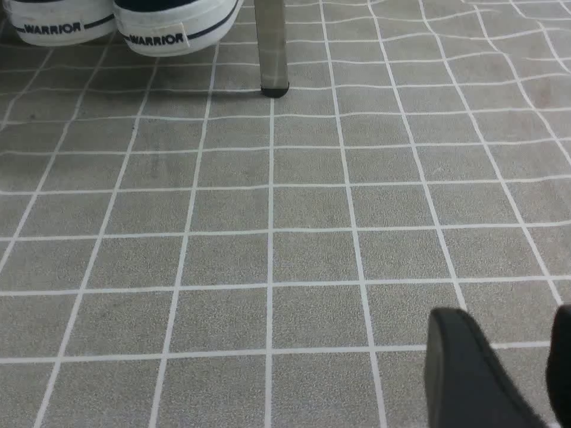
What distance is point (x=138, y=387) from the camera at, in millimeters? 240 mm
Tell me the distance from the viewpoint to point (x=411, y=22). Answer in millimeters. 506 mm
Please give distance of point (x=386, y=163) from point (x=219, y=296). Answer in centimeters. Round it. 15 cm
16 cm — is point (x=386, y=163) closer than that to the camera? No
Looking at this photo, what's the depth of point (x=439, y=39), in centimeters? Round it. 48 cm
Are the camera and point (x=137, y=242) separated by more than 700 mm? No
